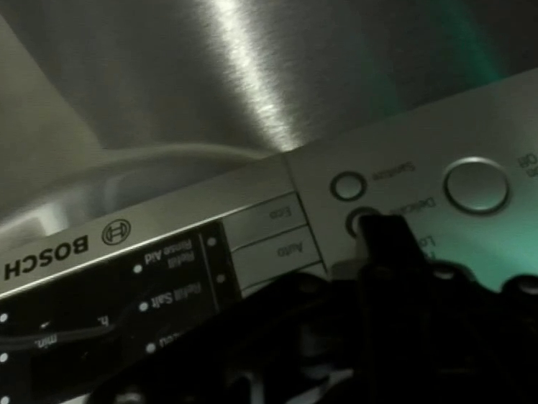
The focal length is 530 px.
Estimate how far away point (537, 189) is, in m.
0.18
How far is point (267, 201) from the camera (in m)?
0.20
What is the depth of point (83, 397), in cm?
17.0
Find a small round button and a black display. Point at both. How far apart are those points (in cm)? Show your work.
Small round button: at (349, 184), depth ≈ 19.3 cm
Black display: at (23, 353), depth ≈ 18.3 cm
Gap in the image plane ≈ 12.8 cm
Depth gap = 19.3 − 18.3 = 1.0 cm
Distance = √(gap in the image plane² + depth gap²) = √(12.8² + 1.0²) = 12.8 cm
